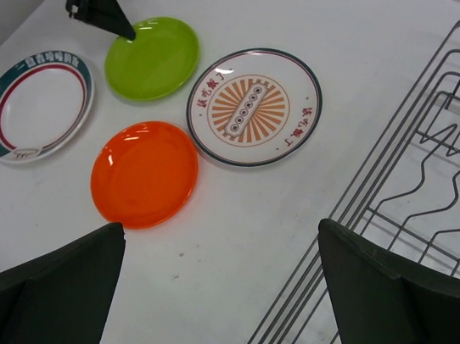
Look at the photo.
> between the rack at (423, 198) and the green plate at (147, 68) which is further from camera
green plate
> What distance separates the orange plate at (147, 167) from the camera in mm?
453
> Width across the orange plate at (147, 167), please. Report lengths in mm.
151
